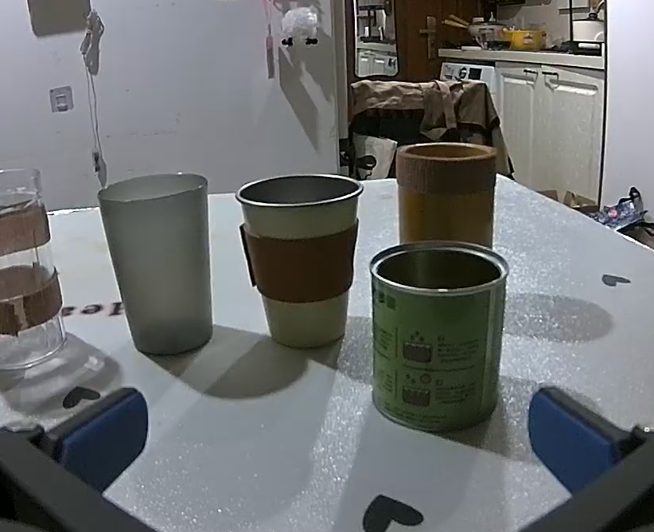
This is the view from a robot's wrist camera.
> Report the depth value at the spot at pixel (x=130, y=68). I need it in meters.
1.26
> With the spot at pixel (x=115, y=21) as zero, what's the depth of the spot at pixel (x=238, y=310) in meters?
-0.76
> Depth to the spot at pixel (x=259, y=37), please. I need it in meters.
1.29
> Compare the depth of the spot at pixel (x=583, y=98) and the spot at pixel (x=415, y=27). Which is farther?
spot at pixel (x=415, y=27)
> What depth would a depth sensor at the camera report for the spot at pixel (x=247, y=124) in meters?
1.36
